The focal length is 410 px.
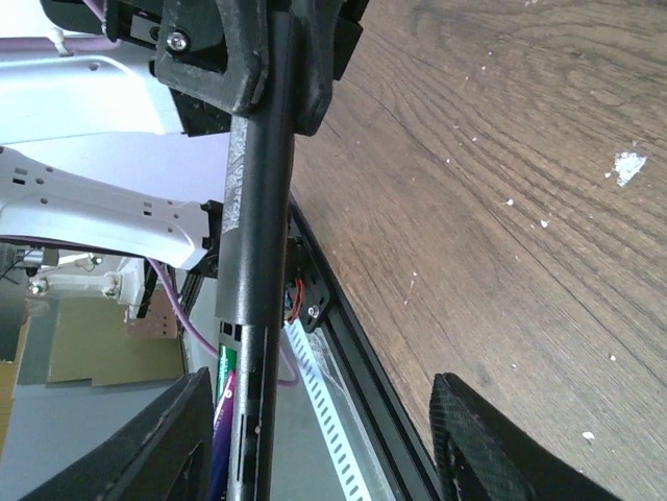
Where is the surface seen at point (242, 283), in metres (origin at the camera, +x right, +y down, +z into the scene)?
(-0.024, 0.009, 0.111)

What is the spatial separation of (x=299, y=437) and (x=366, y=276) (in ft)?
0.744

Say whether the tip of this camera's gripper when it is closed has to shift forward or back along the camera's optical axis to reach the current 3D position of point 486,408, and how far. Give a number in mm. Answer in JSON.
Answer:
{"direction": "back", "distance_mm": 22}

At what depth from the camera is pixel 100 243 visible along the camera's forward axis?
0.385 m

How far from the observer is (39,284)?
4.001ft

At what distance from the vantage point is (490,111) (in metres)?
0.331

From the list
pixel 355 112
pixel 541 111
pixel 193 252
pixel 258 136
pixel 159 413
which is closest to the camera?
pixel 159 413

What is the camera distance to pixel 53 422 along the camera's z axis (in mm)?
2912

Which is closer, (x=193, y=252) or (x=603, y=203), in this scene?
(x=603, y=203)

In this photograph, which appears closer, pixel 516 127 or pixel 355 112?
pixel 516 127

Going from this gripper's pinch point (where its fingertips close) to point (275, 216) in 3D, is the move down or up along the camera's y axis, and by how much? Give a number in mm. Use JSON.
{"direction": "up", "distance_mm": 44}

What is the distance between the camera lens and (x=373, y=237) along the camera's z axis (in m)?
0.437

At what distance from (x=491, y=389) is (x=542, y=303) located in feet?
0.249

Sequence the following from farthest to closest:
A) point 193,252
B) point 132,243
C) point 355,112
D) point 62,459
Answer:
point 62,459 > point 355,112 > point 193,252 > point 132,243

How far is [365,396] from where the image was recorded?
41.4cm

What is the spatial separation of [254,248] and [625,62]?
0.903 feet

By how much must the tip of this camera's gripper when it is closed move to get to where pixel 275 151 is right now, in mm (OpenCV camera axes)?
(-17, -62, 19)

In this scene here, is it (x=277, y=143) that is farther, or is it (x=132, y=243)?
(x=132, y=243)

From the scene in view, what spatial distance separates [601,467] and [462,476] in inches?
8.60

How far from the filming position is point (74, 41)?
23.8 centimetres

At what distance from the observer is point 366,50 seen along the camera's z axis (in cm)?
49.5

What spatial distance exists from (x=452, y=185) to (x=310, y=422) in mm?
322

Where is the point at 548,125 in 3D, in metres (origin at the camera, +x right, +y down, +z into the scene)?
(0.155, -0.089, 0.288)

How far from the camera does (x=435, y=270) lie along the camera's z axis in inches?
14.17

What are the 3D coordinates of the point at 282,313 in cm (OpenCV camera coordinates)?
(-1.4, 1.8, 11.5)

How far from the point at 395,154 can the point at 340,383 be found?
0.828 feet

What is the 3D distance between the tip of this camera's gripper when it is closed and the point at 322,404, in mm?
402
